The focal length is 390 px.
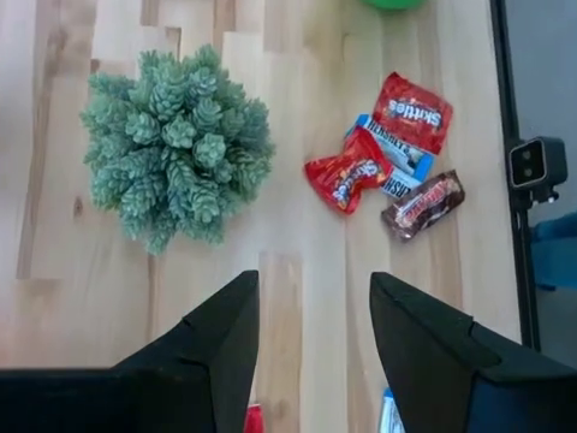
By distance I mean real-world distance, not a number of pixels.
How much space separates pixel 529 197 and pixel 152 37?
0.435 metres

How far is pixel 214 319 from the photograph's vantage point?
0.245 feet

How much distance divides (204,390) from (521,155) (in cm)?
45.0

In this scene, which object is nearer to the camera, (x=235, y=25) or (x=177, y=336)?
(x=177, y=336)

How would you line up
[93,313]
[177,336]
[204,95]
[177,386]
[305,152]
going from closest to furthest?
[177,386], [177,336], [204,95], [93,313], [305,152]

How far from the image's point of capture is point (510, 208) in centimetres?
43.1

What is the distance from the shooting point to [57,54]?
0.388 meters

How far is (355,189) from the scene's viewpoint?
39.3cm

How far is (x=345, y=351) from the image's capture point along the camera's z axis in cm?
37.7

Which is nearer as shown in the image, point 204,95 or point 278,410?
point 204,95

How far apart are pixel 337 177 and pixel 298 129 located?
6.9 cm

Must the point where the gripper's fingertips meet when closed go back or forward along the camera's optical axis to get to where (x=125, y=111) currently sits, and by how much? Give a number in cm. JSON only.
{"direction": "forward", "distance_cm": 15.1}

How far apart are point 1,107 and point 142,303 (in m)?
0.235

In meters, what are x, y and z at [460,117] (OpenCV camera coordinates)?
(0.195, -0.112, 0.444)

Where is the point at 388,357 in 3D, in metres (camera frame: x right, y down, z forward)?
(0.024, 0.034, 0.092)

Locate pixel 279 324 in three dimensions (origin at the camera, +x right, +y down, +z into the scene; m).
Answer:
(-0.009, 0.103, 0.372)

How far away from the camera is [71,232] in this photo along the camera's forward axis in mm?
359

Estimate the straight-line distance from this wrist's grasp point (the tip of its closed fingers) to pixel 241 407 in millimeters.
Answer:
40

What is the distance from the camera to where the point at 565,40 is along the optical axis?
5.105 feet

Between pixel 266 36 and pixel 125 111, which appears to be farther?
pixel 266 36

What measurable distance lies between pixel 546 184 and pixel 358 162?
0.619ft

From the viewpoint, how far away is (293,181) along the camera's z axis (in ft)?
1.315

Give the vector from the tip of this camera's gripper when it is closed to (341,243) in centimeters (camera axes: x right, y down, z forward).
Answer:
(4.6, 0.7, 28.6)

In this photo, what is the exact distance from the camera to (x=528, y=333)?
1.330 ft

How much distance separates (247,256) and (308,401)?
14.7 cm

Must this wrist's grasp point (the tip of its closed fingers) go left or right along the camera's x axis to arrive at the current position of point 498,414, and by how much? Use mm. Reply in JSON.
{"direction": "right", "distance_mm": 22}

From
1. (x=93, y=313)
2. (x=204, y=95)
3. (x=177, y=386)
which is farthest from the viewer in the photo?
(x=93, y=313)
